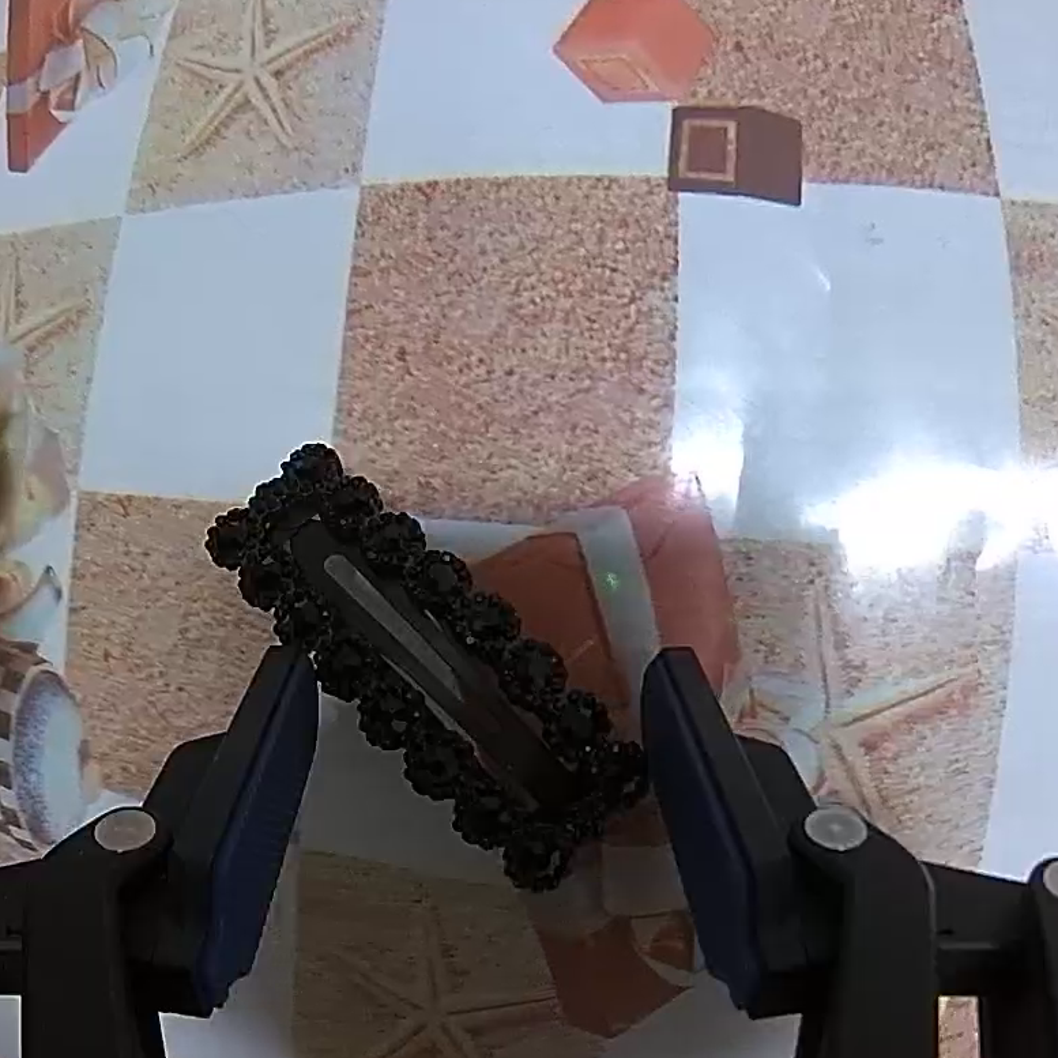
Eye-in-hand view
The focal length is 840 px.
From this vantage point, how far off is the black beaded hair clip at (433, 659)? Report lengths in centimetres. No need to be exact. 12 cm
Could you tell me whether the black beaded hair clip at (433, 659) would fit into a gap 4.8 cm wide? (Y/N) Y
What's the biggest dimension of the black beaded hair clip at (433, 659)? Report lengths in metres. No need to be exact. 0.08 m
